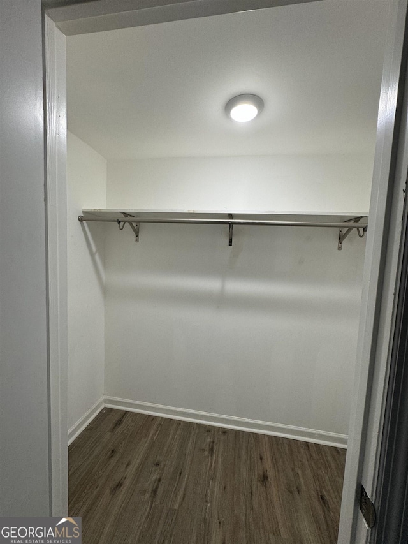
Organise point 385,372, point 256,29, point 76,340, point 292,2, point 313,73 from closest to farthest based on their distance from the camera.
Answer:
point 385,372 → point 292,2 → point 256,29 → point 313,73 → point 76,340

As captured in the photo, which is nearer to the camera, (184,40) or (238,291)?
(184,40)

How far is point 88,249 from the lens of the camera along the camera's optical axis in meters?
1.82

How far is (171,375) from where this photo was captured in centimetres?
201

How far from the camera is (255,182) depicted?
179 centimetres

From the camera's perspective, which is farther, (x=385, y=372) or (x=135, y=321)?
(x=135, y=321)

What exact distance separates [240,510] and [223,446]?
450mm

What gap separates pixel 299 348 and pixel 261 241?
3.10ft

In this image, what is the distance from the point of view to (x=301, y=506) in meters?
1.32

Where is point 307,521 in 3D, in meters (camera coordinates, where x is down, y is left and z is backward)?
(1.42, -0.59, -1.24)

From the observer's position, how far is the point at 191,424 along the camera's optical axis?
195 cm

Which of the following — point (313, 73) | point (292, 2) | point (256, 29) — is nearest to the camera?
point (292, 2)

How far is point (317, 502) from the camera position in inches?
52.8

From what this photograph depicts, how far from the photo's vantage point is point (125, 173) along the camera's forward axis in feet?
6.41

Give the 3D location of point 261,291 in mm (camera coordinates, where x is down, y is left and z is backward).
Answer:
(166, -480, -1836)

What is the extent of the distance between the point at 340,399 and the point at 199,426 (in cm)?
121

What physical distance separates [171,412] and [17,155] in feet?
7.22

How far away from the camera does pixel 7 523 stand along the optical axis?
0.50 m

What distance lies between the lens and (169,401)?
2.02 meters

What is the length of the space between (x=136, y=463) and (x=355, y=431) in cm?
166

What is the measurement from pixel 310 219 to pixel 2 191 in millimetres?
1611

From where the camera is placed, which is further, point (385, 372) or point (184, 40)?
point (184, 40)

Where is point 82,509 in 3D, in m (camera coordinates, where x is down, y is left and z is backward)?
(1.38, 0.70, -1.27)
